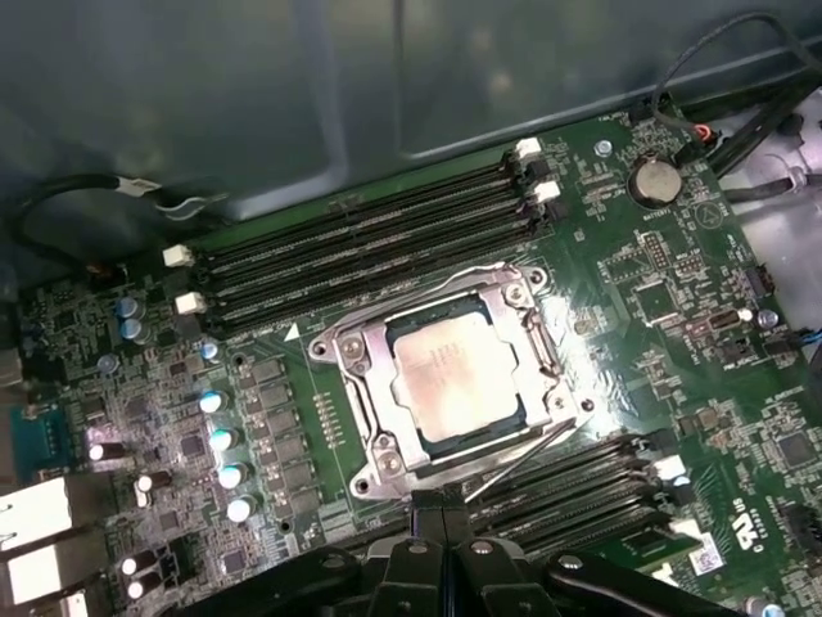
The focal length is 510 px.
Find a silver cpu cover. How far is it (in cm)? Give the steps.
Position in the image: (450, 365)
Edge pixels: (352, 408), (554, 348)
Size in pixels = sqrt((554 - 352)^2 + (408 - 348)^2) = 211 px
Physical size: about 8.3 cm
Distance = focal length * physical size / size in pixels = 510 * 8.3 / 211 = 20.1 cm
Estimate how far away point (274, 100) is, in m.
0.16
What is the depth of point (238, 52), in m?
0.14
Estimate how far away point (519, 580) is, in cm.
9.8
